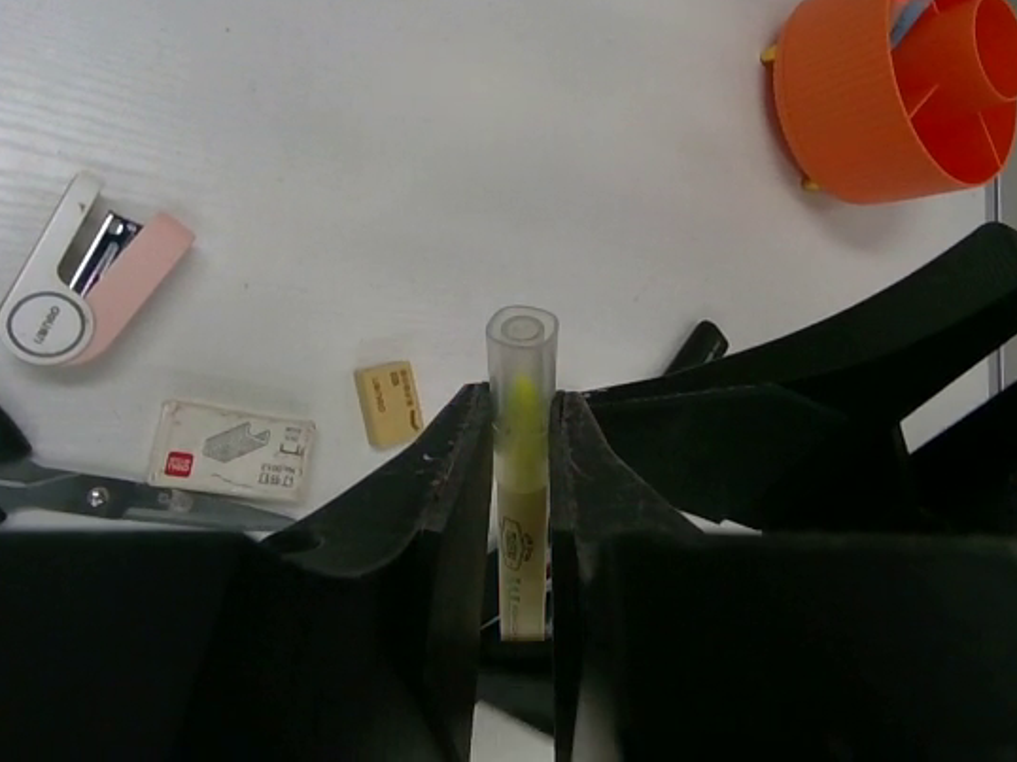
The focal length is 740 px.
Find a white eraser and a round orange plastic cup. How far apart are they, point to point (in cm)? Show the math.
White eraser: pixel (216, 450), depth ≈ 26.7 cm
Round orange plastic cup: pixel (938, 110), depth ≈ 43.2 cm
Offset in the image plane ≈ 39.0 cm
Depth offset = 43.2 − 26.7 = 16.5 cm
Distance = √(offset in the image plane² + depth offset²) = √(39.0² + 16.5²) = 42.3 cm
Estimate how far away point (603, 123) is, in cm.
39.9
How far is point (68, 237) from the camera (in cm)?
23.7
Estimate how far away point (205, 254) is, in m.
0.284
